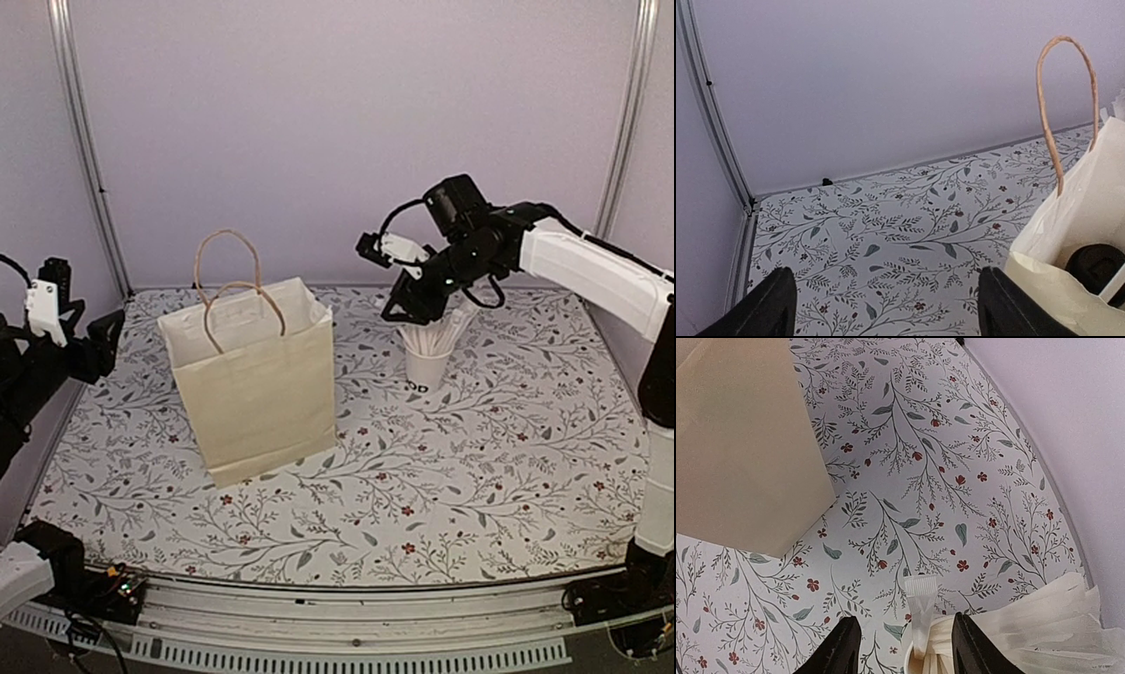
Forward gap along the tool axis between gripper tips and the black round lid at (1100, 268)? about 3.8 inches
Across and up/down, how far is the black round lid at (1100, 268) from where the TCP is pointing? right 9.2 inches, down 6.0 inches
